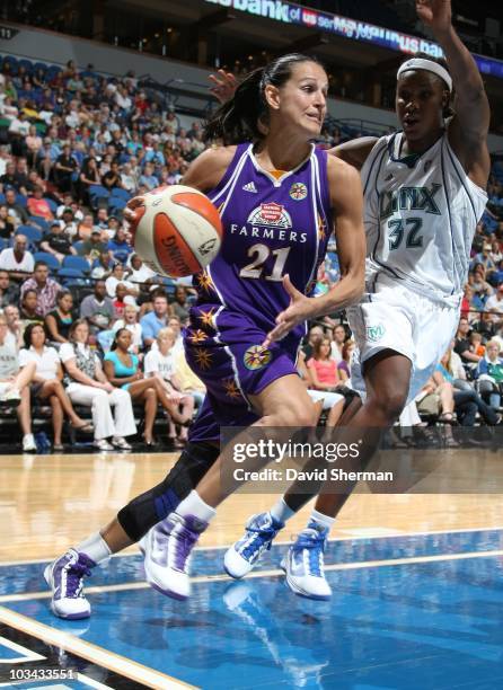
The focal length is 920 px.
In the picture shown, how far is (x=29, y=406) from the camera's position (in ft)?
30.1

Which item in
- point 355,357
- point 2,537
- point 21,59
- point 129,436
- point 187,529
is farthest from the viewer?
point 21,59

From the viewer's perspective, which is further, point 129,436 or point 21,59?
point 21,59

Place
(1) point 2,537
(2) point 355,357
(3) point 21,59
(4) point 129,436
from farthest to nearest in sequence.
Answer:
(3) point 21,59 → (4) point 129,436 → (1) point 2,537 → (2) point 355,357

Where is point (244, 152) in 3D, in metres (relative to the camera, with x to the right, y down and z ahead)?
(-0.03, -0.68, 3.26)

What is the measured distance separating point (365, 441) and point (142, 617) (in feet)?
3.71

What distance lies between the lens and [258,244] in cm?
312

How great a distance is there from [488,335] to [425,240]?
1077 centimetres

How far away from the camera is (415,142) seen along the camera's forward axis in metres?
3.91

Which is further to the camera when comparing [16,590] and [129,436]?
[129,436]

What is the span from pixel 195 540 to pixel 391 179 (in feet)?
5.96

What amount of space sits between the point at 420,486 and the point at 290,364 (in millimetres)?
5104

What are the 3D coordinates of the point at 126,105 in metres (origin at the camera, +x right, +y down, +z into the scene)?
(-2.53, -4.86, 18.58)

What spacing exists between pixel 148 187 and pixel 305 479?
12.4 meters

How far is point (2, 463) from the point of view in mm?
8016

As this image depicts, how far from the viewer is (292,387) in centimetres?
298

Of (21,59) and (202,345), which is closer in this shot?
(202,345)

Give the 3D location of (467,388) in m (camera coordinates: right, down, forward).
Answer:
(2.74, 0.55, 11.62)

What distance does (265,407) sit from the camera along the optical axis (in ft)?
9.70

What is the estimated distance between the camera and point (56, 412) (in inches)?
368

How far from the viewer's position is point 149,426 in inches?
392

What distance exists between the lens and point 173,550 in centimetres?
294

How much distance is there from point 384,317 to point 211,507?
1178mm
